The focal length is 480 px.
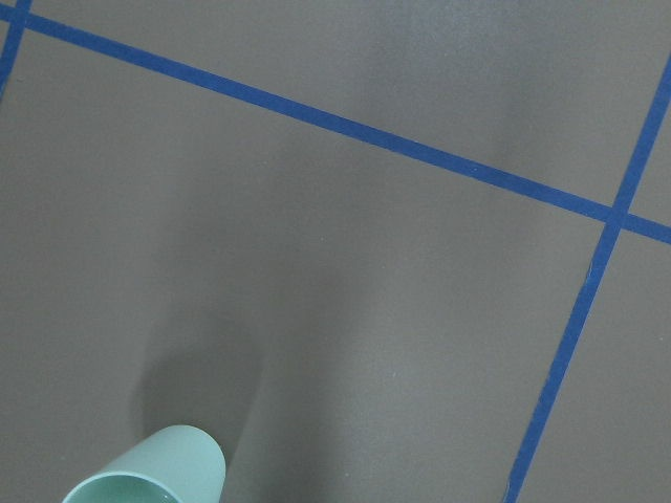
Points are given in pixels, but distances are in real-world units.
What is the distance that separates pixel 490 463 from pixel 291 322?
0.16 metres

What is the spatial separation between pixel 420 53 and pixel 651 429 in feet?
0.92

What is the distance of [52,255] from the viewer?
0.32 metres

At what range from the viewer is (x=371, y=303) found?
1.024ft

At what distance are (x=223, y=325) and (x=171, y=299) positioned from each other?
3.9cm

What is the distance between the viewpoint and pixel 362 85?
0.30 metres

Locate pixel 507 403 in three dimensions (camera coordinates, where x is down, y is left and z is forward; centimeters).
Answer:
(9.9, -11.1, 31.2)

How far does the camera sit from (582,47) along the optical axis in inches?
11.68

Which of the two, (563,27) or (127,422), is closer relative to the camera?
(563,27)

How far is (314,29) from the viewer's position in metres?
0.30

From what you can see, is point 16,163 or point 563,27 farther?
point 16,163

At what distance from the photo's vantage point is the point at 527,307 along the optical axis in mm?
307

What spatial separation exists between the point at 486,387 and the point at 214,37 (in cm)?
28.4

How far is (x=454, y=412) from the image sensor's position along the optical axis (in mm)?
314

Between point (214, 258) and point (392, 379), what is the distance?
0.14 metres

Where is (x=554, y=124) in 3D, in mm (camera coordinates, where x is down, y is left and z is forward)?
(-78, -136, 300)

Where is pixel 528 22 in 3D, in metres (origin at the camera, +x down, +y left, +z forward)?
(-0.140, -0.119, 0.298)

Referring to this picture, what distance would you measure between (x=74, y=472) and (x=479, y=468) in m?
0.27

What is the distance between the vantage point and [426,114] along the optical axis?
304 mm

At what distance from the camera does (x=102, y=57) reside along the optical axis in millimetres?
311

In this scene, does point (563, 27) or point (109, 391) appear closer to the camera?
point (563, 27)
